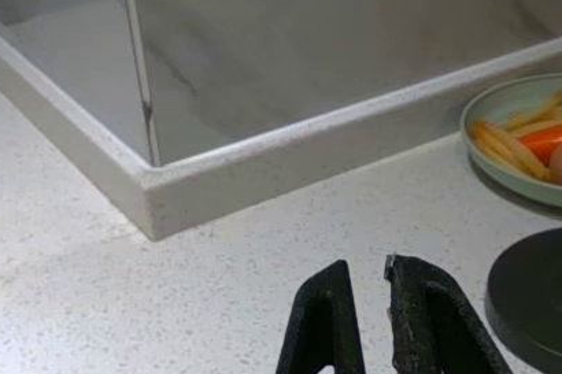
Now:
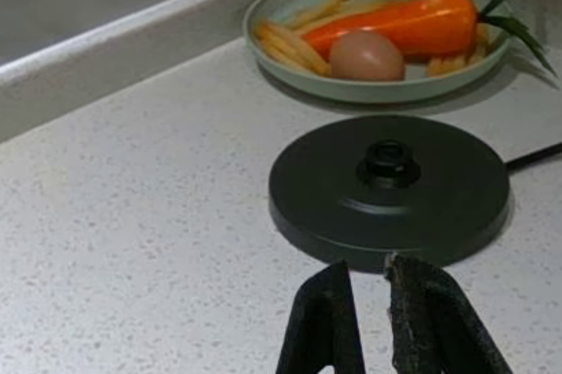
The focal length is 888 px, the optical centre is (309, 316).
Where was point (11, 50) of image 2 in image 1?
[238, 131]
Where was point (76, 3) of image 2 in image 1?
[303, 91]
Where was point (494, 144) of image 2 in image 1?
out of view
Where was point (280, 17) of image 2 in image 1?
[495, 117]
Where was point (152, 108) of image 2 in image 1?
[364, 197]
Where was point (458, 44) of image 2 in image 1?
out of view
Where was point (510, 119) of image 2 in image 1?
out of view
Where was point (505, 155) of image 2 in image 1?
out of view
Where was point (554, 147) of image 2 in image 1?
out of view
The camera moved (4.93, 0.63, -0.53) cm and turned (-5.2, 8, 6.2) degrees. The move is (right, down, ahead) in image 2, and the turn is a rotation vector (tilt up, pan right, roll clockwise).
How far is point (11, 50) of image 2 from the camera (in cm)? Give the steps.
In image 1: (238, 131)
Lens distortion: small
With the camera's turn undone = (238, 131) rotated by (5.2, -8, -6.2) degrees = (83, 56)
Disparity in x = 83 − 11 = 72 px
Pixels from centre = 83 − 309 = -226 px
Depth = (focal length × move right − pixels from centre × move ahead) ÷ disparity = (888 × 4.93 − (-226) × (-0.53)) ÷ 72 = (4377.84 − 119.78) ÷ 72 = 4258.06 ÷ 72 = 59.1 cm
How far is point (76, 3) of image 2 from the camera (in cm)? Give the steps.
In image 1: (303, 91)
Lens distortion: small
With the camera's turn undone = (303, 91) rotated by (5.2, -8, -6.2) degrees = (146, 8)
Disparity in x = 146 − 76 = 70 px
Pixels from centre = 146 − 309 = -163 px
Depth = (focal length × move right − pixels from centre × move ahead) ÷ disparity = (888 × 4.93 − (-163) × (-0.53)) ÷ 70 = (4377.84 − 86.39) ÷ 70 = 4291.45 ÷ 70 = 61.3 cm
